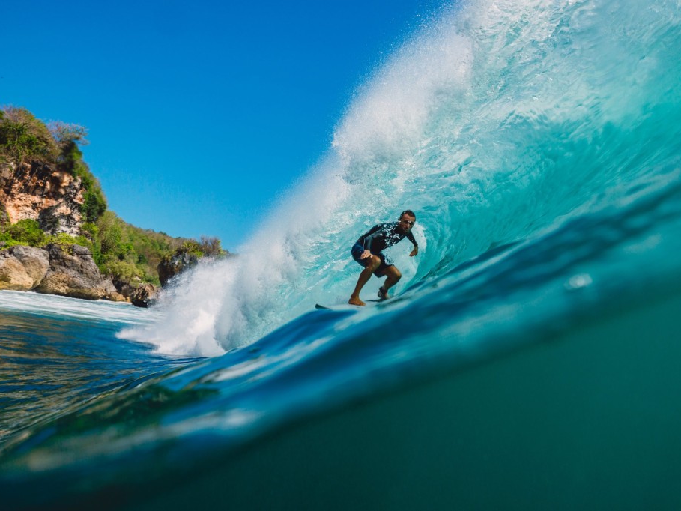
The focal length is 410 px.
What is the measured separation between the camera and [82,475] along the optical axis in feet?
5.49

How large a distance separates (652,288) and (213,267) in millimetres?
11659

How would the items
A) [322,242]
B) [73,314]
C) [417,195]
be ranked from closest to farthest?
[417,195], [322,242], [73,314]

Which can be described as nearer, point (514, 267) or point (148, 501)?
point (148, 501)

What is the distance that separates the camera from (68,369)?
3.91 metres

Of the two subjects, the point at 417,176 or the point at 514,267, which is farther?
the point at 417,176

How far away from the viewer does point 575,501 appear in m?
1.35

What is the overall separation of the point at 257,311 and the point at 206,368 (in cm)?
599

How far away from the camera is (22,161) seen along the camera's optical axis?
95.4ft

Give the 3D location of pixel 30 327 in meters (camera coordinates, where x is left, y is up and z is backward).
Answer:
(5.13, -1.20, -6.92)

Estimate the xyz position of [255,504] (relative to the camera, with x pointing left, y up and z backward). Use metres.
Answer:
(0.33, -0.95, -1.56)

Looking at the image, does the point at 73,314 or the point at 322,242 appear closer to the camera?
the point at 322,242

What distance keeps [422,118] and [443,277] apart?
164 inches

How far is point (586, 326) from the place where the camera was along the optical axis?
165 centimetres

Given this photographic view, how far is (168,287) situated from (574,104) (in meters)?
29.3

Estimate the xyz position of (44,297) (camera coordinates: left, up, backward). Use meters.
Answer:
(14.32, -2.02, -20.20)

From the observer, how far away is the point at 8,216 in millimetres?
27758

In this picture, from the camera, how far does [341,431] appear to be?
1.82m

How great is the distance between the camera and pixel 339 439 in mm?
1782

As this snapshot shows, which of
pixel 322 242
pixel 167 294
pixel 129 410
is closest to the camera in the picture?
pixel 129 410

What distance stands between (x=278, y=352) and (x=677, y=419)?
1926mm

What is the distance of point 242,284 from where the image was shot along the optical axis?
913cm

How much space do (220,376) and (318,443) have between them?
2.50 ft
